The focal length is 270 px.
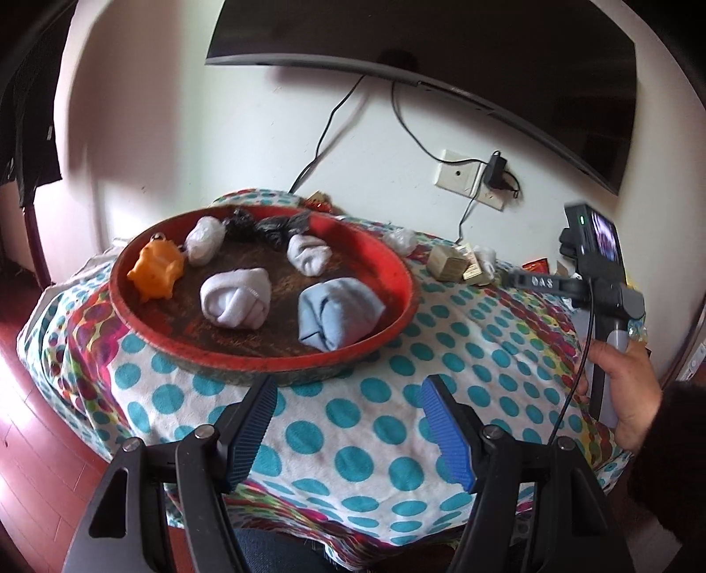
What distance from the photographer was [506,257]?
1.938ft

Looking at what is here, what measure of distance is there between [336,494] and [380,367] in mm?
112

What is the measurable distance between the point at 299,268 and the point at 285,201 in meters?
0.239

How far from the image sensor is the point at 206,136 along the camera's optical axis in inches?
18.74

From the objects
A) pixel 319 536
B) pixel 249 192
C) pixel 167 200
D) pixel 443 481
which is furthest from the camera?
pixel 167 200

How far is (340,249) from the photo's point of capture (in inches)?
15.61

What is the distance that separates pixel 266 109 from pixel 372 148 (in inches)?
9.62

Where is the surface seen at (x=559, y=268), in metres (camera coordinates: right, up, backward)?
(0.577, 0.099, -0.571)

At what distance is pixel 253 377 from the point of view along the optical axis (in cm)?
15.4

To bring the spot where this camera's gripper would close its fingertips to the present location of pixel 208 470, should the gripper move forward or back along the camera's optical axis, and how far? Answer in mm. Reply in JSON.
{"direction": "back", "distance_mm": 74}

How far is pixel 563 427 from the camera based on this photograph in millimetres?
190

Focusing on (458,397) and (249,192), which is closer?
(458,397)

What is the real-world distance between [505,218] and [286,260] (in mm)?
514

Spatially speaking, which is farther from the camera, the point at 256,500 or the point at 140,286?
the point at 256,500

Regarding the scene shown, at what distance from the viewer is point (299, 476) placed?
0.138m

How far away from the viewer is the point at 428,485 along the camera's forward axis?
0.142 meters

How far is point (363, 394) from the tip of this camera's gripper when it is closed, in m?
0.073

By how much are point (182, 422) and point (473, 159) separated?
626 mm

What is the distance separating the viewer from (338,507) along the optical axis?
0.151 metres

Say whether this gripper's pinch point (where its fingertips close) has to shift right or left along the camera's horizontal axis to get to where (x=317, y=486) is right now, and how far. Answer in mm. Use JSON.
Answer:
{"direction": "left", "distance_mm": 19}

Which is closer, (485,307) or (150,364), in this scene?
(150,364)

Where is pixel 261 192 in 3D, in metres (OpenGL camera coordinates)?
(-0.173, 0.225, -0.491)

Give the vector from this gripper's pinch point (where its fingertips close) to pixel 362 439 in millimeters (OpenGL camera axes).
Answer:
(9, -54, -33)

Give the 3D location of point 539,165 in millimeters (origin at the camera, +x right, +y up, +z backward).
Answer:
(446, 323, -453)

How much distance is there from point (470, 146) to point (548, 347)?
1.392ft

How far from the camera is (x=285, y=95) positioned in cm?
42.9

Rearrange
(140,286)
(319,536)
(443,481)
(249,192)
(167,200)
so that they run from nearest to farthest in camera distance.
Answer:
(443,481)
(140,286)
(319,536)
(249,192)
(167,200)
